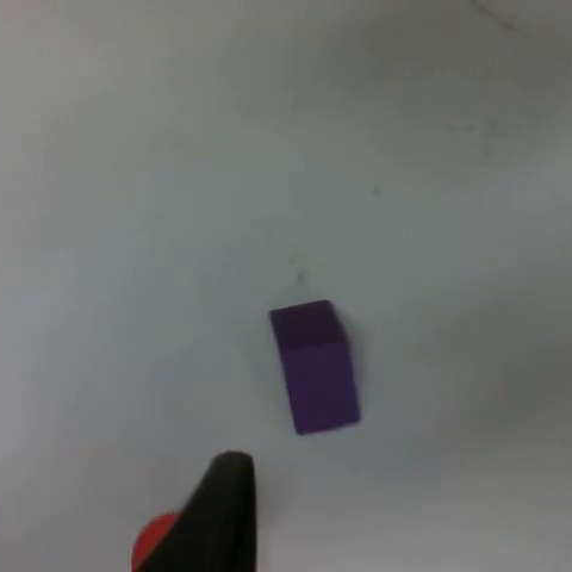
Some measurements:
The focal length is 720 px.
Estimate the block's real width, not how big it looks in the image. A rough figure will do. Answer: ~3 centimetres.
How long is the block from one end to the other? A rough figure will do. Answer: ~6 centimetres.
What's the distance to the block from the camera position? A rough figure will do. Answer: ~32 centimetres.
